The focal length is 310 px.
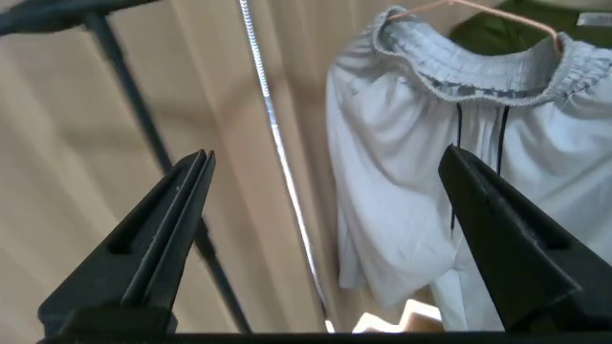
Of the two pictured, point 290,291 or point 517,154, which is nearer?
point 517,154

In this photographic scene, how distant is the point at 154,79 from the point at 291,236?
0.477 meters

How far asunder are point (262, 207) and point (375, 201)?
292 mm

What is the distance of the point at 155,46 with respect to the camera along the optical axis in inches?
20.90

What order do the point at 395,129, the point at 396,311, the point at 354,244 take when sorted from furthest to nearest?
1. the point at 396,311
2. the point at 354,244
3. the point at 395,129

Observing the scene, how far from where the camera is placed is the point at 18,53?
1.582ft

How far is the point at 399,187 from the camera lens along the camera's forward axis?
22.01 inches

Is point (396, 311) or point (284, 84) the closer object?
point (284, 84)

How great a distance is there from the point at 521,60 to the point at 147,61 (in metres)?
0.549

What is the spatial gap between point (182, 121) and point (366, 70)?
0.359m

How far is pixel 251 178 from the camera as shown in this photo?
720 mm

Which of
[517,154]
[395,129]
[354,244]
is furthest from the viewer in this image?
[354,244]

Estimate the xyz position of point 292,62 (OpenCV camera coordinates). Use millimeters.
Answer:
(-20, -206, 582)

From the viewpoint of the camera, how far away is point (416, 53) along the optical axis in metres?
0.423

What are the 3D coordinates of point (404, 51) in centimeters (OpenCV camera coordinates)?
(14.1, -16.9, 43.0)

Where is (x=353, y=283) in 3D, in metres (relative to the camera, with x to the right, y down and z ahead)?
(0.147, 0.323, 0.903)

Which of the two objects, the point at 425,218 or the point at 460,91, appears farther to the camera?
the point at 425,218

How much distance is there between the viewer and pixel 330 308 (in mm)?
1007

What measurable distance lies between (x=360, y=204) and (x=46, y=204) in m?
0.654

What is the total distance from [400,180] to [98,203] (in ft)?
1.987

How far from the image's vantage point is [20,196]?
622 mm

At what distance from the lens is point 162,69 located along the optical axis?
1.803 ft

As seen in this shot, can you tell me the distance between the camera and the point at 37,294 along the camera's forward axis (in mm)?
755
